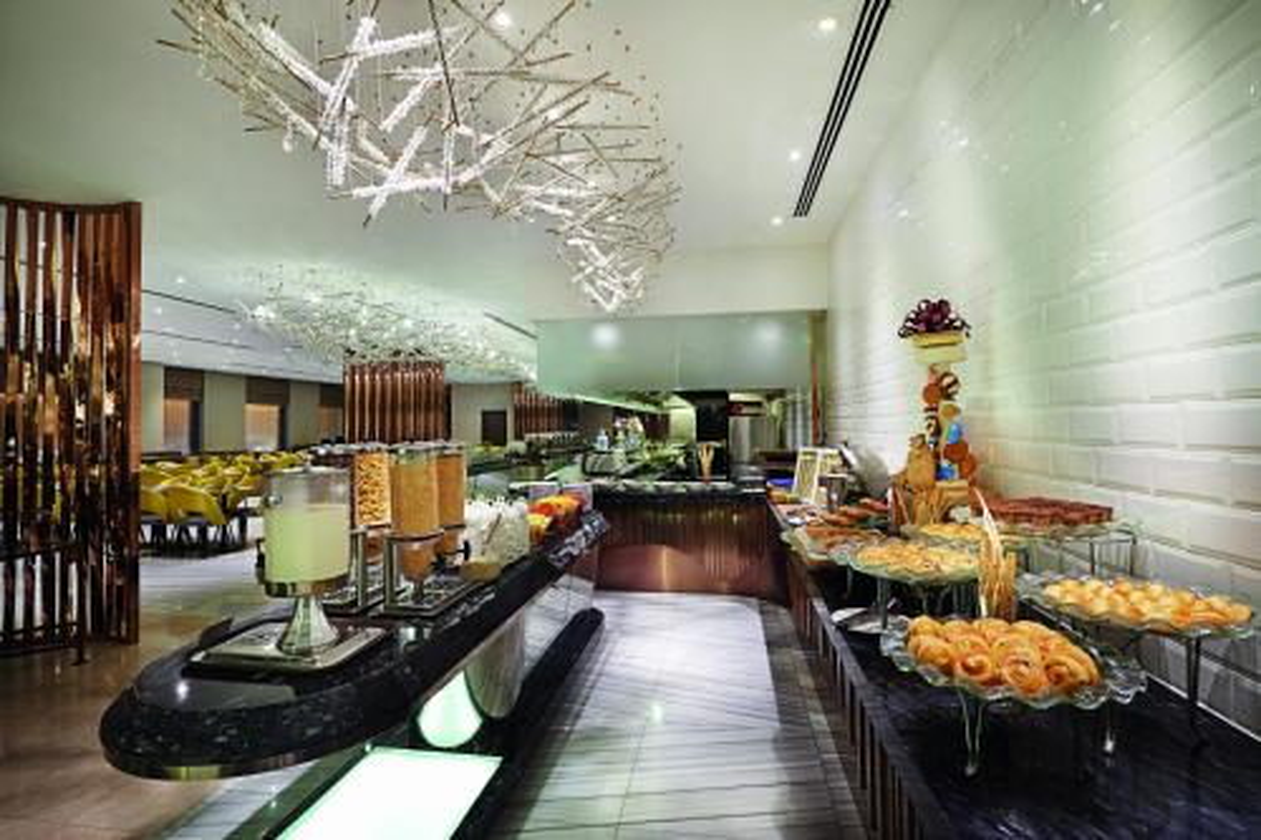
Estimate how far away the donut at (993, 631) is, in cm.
112.9
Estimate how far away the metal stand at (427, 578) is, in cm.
170.5
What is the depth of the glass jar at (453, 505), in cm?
182.9
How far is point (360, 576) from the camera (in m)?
1.656
